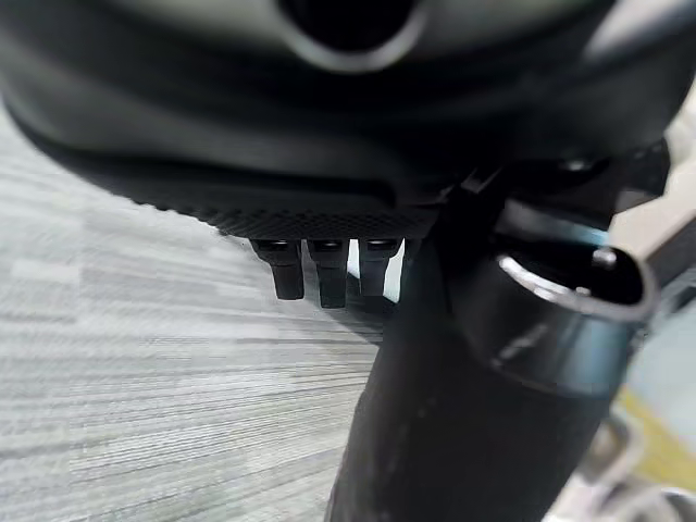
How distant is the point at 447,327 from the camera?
0.063 m

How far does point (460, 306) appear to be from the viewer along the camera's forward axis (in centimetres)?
6.1

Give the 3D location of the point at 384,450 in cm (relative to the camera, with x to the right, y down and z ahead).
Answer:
(0.5, 4.0, 7.7)

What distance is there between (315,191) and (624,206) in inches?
2.24

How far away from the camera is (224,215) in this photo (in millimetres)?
75

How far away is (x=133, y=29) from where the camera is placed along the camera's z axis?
4.0cm

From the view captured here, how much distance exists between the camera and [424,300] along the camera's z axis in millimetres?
67

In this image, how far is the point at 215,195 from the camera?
6.5 centimetres

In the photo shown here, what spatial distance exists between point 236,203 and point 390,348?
1.84 inches

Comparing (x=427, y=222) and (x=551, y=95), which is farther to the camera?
(x=427, y=222)

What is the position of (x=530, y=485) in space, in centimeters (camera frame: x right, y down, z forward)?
(3.3, 4.1, 6.5)

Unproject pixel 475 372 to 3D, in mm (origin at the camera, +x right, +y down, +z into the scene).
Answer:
(21, 17, 60)

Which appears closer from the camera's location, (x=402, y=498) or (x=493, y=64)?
(x=493, y=64)

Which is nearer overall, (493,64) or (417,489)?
(493,64)

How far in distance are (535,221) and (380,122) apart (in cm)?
3.3

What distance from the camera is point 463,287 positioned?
61 millimetres

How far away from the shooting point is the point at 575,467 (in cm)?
6.6

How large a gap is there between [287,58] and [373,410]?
0.240ft

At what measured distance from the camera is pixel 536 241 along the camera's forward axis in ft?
0.201

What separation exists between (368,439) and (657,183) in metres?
0.080
